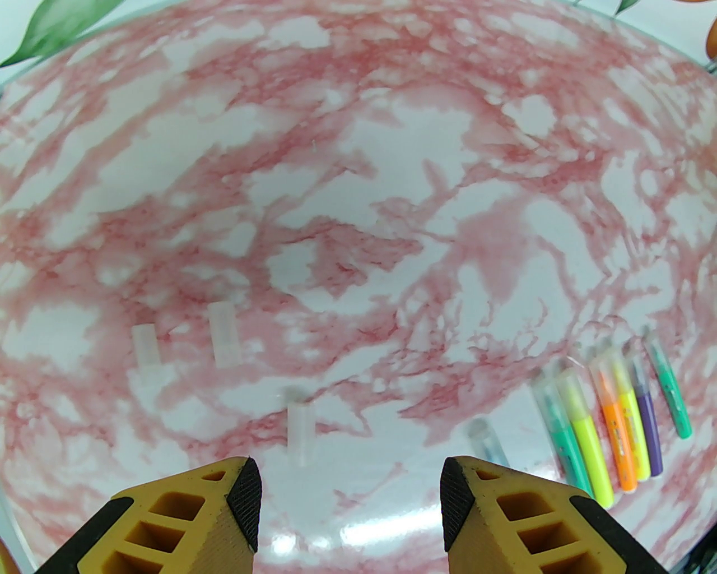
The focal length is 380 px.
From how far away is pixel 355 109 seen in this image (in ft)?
0.753

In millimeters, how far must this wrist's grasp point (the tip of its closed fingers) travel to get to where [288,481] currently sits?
131

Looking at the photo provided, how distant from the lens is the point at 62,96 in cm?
21.7

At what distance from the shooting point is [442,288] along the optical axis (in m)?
0.220

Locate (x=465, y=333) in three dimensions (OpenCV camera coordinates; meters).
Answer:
(0.069, 0.026, 0.218)

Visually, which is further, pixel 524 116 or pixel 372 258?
pixel 524 116

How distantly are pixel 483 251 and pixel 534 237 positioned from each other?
4.1cm

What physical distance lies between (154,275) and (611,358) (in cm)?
30.8

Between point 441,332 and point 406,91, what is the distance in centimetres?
16.4

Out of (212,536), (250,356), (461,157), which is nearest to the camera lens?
(212,536)

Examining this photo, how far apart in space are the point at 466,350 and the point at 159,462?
0.202 meters

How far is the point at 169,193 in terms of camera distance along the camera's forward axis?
21.5 centimetres

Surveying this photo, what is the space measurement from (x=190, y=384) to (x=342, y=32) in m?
0.268

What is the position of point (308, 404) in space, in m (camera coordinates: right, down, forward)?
(-0.023, 0.065, 0.207)

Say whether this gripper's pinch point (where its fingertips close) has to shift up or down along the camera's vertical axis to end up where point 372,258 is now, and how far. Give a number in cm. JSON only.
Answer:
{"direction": "up", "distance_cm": 6.3}

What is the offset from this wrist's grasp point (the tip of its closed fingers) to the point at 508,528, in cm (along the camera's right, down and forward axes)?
(3.6, 0.0, -3.5)

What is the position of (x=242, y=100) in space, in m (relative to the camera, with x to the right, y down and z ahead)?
(-0.072, -0.128, 0.225)

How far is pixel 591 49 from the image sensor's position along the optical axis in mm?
262

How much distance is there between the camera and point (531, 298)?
8.81 inches

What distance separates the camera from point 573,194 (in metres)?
0.236

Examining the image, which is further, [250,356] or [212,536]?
[250,356]

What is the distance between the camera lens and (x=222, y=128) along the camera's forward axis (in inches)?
8.73

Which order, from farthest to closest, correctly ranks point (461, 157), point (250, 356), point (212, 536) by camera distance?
point (461, 157) → point (250, 356) → point (212, 536)

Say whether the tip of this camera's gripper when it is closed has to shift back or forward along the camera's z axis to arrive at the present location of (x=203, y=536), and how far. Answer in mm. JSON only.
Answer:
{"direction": "back", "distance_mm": 39}

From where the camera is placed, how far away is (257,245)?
215 mm

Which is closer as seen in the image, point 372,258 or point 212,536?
point 212,536

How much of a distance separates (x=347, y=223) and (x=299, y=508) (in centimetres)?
17.4
